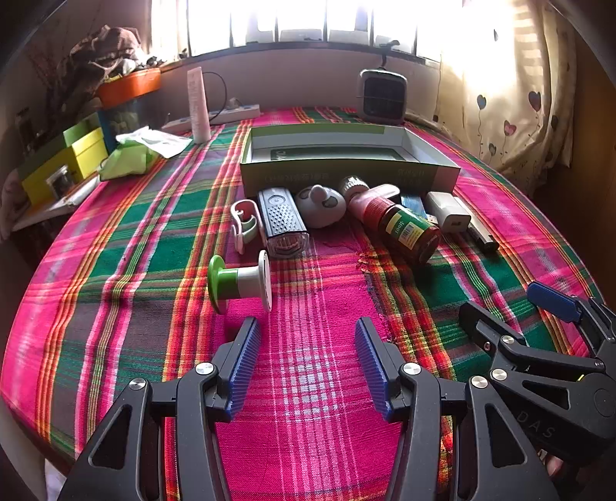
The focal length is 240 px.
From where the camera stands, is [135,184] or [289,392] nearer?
[289,392]

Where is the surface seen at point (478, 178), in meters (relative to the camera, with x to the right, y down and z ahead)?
(0.273, -0.134, 0.289)

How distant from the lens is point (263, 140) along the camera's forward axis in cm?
30.5

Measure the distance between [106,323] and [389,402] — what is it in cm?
17.9

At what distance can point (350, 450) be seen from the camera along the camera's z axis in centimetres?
8.1

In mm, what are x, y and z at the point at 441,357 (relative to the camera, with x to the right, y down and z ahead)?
(75, 54, 110)

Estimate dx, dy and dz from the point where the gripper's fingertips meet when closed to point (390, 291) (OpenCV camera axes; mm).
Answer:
(53, -16, 13)

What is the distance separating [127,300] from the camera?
0.132 meters

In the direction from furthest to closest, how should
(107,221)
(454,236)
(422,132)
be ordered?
(422,132) > (107,221) > (454,236)

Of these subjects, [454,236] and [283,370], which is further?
[454,236]

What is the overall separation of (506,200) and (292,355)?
1.176 feet

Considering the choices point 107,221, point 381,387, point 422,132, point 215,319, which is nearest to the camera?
point 381,387

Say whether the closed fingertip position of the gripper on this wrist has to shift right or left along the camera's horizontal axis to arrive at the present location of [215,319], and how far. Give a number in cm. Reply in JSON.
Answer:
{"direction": "left", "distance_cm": 5.4}

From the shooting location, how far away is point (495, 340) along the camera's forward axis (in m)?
0.088

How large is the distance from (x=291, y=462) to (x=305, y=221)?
161 millimetres

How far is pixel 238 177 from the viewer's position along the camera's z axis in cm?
24.9

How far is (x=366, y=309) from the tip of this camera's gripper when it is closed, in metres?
0.036

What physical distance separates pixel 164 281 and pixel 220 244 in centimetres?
5.2

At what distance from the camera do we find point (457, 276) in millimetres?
151

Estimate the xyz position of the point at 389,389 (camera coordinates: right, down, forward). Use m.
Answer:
(0.027, 0.042, 0.068)

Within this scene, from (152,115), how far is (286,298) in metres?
0.778

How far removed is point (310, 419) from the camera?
0.093m

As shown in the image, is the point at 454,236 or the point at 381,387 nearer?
the point at 381,387

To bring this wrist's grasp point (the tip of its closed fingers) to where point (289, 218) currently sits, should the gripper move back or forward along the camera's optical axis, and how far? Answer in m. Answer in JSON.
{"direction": "forward", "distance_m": 0.028}

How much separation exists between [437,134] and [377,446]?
2.088ft

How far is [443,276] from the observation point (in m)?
0.152

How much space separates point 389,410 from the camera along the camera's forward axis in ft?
0.201
